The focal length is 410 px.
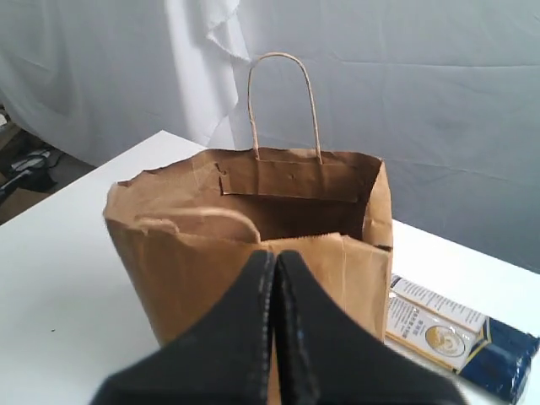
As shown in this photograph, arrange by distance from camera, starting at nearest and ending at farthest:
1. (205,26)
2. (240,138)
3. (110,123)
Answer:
1. (205,26)
2. (240,138)
3. (110,123)

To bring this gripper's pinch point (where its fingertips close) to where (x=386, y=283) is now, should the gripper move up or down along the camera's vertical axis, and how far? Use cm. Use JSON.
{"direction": "down", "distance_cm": 4.4}

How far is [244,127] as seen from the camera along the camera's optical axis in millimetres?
1281

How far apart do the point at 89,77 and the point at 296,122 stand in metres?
0.905

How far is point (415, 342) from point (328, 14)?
69.0 cm

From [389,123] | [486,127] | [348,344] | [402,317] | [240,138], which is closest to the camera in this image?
[348,344]

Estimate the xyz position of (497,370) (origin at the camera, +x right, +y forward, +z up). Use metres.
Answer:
(0.247, 0.454, -0.201)

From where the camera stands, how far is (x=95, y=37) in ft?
4.578

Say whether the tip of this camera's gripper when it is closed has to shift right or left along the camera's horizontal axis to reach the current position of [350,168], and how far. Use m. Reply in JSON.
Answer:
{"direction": "right", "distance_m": 0.077}

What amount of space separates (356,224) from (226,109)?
2.948 feet

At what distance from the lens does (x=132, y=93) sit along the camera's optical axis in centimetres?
143.9

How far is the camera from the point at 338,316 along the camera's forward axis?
0.264ft

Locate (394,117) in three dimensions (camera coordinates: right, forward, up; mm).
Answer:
(283, 944, 153)

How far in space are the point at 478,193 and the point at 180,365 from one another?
99.4cm

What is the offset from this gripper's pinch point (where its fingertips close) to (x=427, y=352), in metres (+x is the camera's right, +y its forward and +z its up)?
(0.183, 0.371, -0.162)

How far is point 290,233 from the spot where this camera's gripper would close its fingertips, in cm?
34.7

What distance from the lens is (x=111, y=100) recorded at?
1565mm

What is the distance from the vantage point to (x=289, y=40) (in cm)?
100.2

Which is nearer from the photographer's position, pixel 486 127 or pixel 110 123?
pixel 486 127

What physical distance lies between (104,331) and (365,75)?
0.718 metres

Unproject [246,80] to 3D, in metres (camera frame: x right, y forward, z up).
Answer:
(-0.063, 1.166, 0.293)

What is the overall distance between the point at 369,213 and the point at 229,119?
97.9cm

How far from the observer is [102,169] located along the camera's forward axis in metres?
0.872

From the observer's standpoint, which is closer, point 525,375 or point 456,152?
point 525,375

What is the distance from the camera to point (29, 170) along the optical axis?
2.315m

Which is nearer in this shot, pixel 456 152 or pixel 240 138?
pixel 456 152

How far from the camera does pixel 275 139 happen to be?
1.224m
